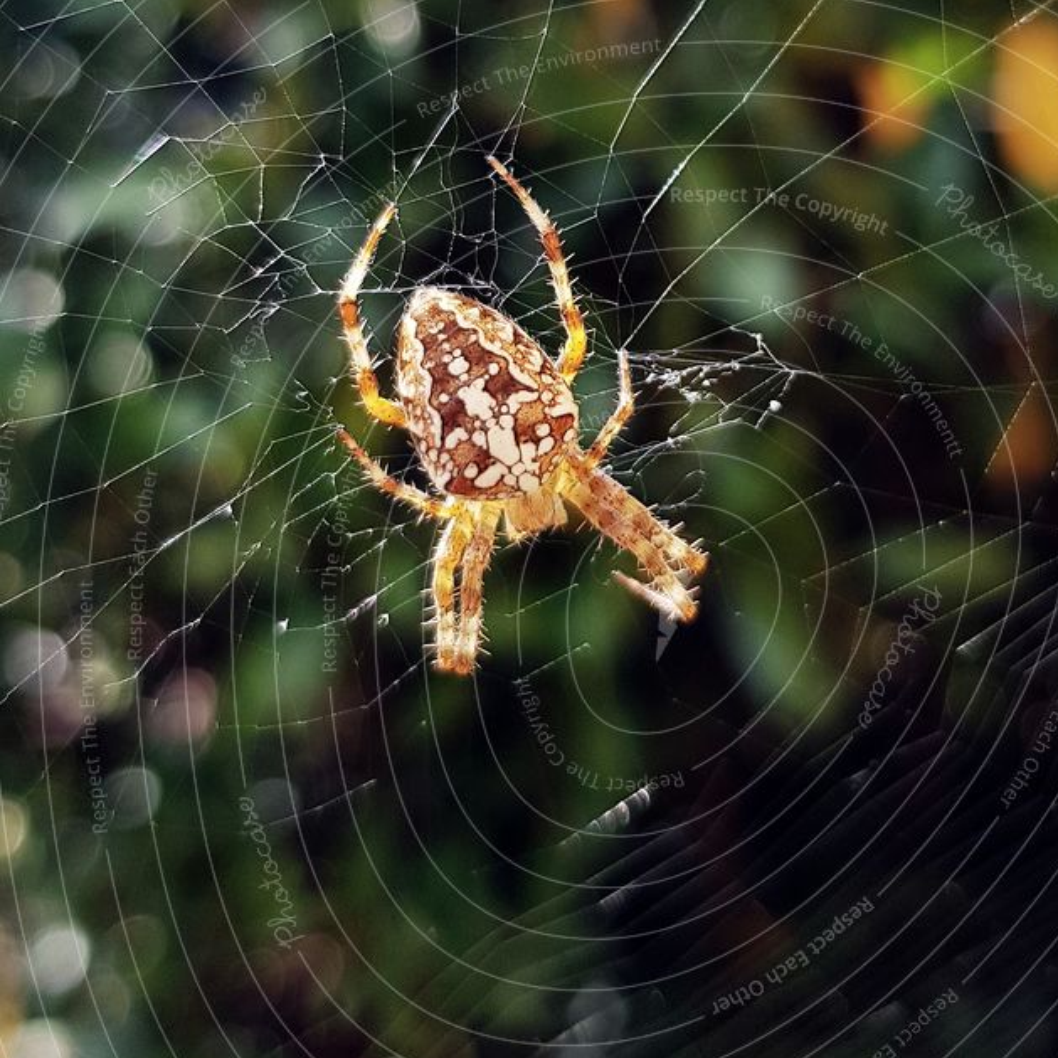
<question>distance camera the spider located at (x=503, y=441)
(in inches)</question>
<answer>3.3 in</answer>
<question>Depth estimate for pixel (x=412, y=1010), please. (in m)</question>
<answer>0.086 m</answer>
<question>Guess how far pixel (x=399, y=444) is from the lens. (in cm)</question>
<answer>8.5 cm</answer>
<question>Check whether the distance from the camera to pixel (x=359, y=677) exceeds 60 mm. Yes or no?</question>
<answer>yes</answer>
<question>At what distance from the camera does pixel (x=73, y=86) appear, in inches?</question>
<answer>3.1 in</answer>
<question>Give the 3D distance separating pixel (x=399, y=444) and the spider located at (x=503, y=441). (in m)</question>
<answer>0.005 m</answer>
